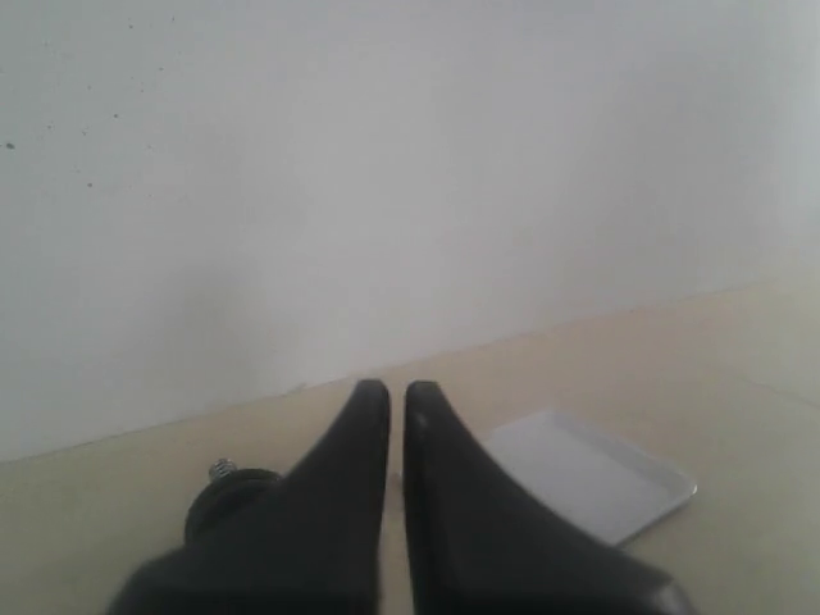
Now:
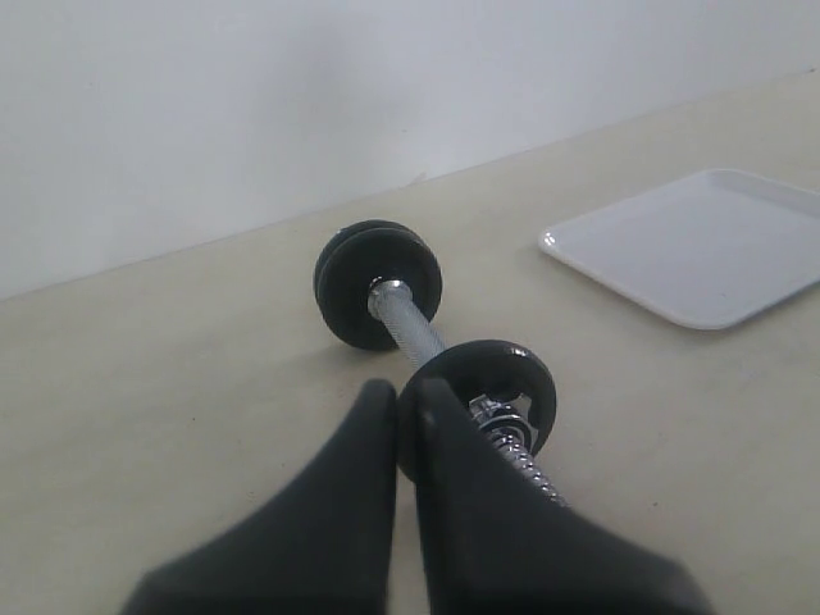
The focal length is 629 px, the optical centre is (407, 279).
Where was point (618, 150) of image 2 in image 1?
[477, 371]
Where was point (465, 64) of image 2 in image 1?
[350, 291]
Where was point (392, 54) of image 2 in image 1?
[285, 282]
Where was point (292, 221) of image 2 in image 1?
[172, 426]
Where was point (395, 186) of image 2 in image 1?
[277, 392]
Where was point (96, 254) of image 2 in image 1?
out of view
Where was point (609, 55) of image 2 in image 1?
[472, 288]
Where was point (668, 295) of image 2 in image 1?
hidden
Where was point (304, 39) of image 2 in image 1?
[205, 268]
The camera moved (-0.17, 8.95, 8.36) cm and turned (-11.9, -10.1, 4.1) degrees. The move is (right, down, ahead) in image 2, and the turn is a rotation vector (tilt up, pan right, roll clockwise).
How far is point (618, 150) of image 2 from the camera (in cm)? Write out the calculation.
In image 1: (477, 371)
Lens distortion: small
With the camera's turn undone = (477, 371) rotated by (11.9, 10.1, -4.1) degrees = (594, 231)
Parallax in y = 231 - 150 = 81 px
Pixels from centre = 231 - 279 = -48 px
Depth = (focal length * move down - pixels from centre * move ahead) / parallax = (629 * 8.95 - (-48) * 8.36) / 81 = (5629.55 - (-401.28)) / 81 = 6030.83 / 81 = 74.5 cm
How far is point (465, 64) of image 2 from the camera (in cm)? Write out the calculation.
In image 1: (350, 291)
Lens distortion: small
With the camera's turn undone = (350, 291) rotated by (11.9, 10.1, -4.1) degrees = (458, 159)
Parallax in y = 159 - 64 = 95 px
Pixels from centre = 159 - 279 = -120 px
Depth = (focal length * move down - pixels from centre * move ahead) / parallax = (629 * 8.95 - (-120) * 8.36) / 95 = (5629.55 - (-1003.2)) / 95 = 6632.75 / 95 = 69.8 cm
